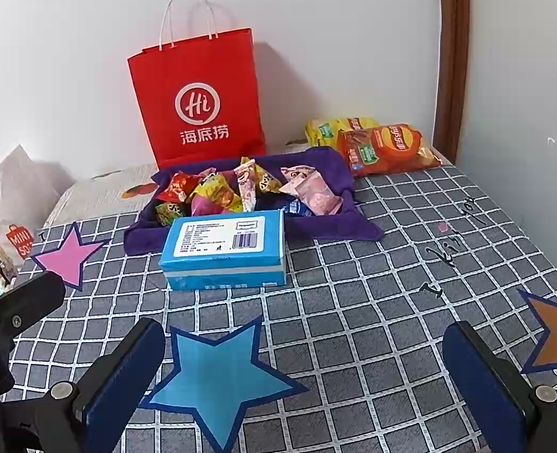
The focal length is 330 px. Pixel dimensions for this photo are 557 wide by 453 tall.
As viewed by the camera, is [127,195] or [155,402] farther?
[127,195]

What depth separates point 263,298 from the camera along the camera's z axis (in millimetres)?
394

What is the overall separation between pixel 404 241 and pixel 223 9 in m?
0.565

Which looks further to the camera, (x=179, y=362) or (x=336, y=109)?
(x=336, y=109)

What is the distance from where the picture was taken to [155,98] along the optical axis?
21.34 inches

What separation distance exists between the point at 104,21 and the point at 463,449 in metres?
0.900

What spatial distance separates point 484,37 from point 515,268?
516 mm

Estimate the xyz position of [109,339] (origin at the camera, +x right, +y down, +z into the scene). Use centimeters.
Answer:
(-21.8, 14.2, 36.0)

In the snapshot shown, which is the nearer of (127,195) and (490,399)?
(490,399)

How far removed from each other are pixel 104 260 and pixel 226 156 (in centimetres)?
30.7

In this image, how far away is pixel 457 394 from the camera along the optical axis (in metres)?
0.261

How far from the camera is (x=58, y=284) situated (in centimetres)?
13.4

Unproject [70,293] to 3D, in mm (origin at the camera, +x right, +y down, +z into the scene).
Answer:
(-325, 102, 427)

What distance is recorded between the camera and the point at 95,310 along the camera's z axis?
1.308 ft

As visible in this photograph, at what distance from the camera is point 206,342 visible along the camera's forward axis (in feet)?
1.149

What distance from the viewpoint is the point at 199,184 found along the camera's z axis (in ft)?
1.719

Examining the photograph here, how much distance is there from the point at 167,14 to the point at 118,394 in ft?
2.284

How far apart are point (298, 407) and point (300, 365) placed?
0.151ft

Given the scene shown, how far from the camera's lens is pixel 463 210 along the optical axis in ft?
1.584

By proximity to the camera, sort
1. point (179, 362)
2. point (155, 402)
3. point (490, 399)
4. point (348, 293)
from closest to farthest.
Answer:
point (490, 399) → point (155, 402) → point (179, 362) → point (348, 293)

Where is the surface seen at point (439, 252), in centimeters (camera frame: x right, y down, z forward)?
(22.2, 3.7, 41.4)

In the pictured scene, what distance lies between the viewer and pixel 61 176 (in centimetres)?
71.9

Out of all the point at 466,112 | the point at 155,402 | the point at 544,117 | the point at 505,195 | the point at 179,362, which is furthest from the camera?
the point at 466,112
